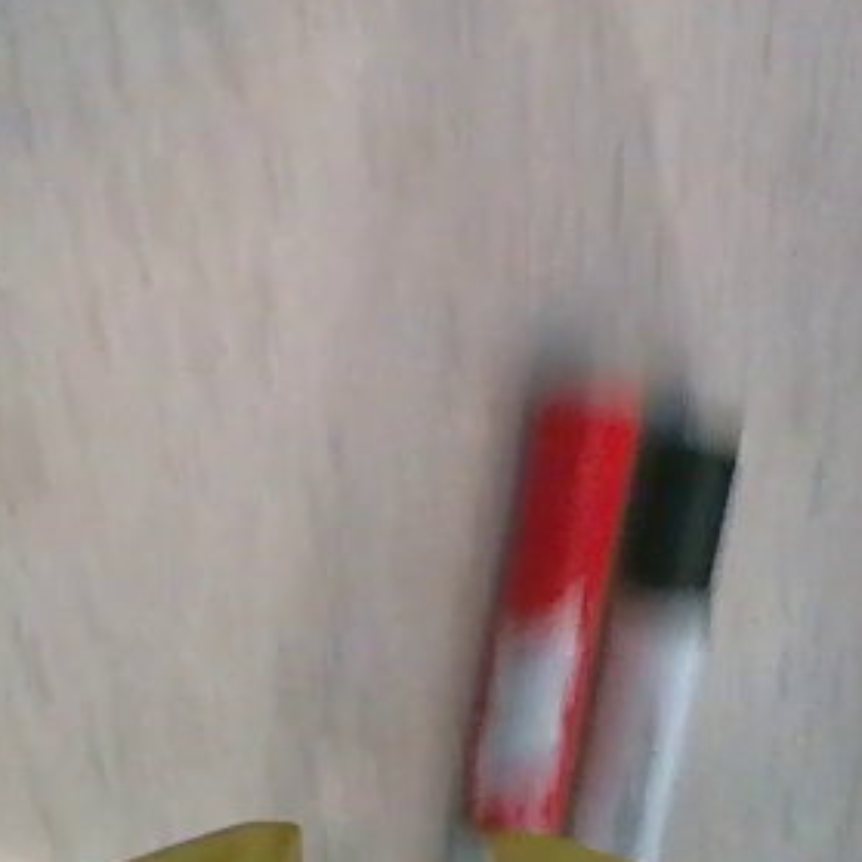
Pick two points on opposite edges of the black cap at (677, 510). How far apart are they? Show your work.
True span ≈ 2.5 cm
Opposite edges: (663, 587), (692, 432)
Span in the image = √((692 − 663)² + (587 − 432)²) = 158 px
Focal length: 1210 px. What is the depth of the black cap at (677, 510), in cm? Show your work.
Distance = focal length × true span ÷ span in the image = 1210 × 2.5 ÷ 158 = 19.1 cm
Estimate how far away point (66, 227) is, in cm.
15.0
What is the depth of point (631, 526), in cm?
19.6
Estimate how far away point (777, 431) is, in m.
0.215
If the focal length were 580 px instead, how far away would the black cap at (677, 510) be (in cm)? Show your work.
Distance = focal length × true span ÷ span in the image = 580 × 2.5 ÷ 158 = 9.2 cm
